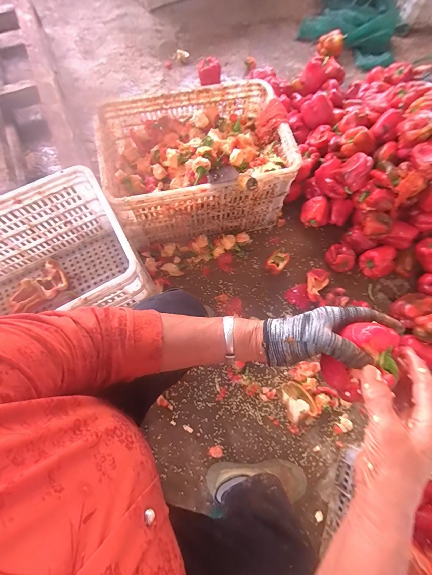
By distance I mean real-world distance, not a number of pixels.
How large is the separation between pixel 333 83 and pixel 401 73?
0.34 meters

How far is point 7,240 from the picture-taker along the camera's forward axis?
29.96 inches

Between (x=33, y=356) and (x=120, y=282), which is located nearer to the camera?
(x=33, y=356)

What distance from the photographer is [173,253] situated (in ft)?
3.03

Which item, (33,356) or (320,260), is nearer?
(33,356)

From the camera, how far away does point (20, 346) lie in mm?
225

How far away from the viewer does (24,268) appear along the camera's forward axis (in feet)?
2.90

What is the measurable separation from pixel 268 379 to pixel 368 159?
28.63 inches

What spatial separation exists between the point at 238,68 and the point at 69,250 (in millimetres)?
1196

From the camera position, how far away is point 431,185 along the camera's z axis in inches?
31.05

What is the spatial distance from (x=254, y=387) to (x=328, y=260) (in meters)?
0.49

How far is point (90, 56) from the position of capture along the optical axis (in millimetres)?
1295

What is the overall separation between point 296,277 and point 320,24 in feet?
4.27

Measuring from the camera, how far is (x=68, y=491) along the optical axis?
19.4cm

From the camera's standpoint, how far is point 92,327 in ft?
0.98

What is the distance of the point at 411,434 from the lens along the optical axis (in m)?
0.25

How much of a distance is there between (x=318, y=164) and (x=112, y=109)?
2.281 ft

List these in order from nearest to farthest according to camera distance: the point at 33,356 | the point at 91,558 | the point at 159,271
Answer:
the point at 91,558 < the point at 33,356 < the point at 159,271

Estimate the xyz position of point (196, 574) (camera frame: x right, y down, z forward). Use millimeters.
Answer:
(-24, 347, 326)

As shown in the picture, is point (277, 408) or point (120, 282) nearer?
point (120, 282)

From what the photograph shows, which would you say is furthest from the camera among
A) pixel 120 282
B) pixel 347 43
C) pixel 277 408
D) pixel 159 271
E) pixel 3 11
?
pixel 347 43

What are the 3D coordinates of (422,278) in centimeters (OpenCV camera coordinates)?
(68.1, -3.1, 89.3)

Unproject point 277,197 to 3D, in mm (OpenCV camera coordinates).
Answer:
(189, -278, 831)
